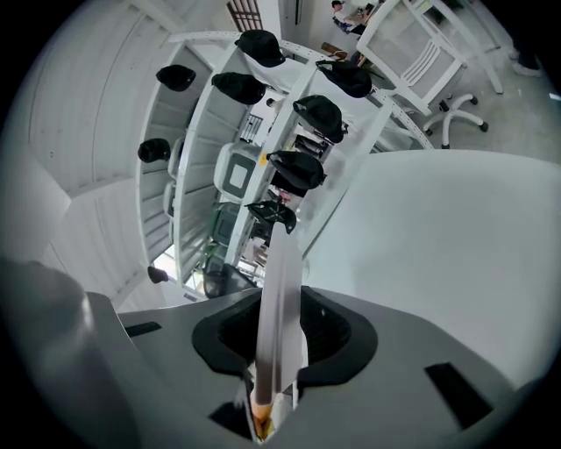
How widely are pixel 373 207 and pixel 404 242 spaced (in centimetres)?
14.2

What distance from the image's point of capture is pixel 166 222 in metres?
1.143

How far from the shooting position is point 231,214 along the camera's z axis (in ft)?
2.851

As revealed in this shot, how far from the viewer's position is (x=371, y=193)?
0.339 m

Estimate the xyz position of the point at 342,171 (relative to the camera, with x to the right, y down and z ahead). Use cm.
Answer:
(30.6, -28.4, 66.0)

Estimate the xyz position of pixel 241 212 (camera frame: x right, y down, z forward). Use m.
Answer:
(-0.239, -0.061, 0.696)

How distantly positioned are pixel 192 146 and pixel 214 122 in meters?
0.243

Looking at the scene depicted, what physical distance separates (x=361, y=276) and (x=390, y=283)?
75 millimetres

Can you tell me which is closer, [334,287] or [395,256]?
[395,256]

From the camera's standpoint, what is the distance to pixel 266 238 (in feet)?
5.772

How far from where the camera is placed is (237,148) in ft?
2.066

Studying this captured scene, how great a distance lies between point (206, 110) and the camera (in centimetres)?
50.4

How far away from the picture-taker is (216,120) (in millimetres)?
664

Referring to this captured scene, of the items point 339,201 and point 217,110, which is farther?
point 217,110

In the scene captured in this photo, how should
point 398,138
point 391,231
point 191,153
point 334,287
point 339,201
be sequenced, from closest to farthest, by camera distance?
point 391,231 → point 334,287 → point 339,201 → point 191,153 → point 398,138

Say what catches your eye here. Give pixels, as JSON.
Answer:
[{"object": "calculator", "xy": [279, 298]}]

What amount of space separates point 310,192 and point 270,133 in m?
0.644

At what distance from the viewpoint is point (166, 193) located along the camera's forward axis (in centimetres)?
79.1
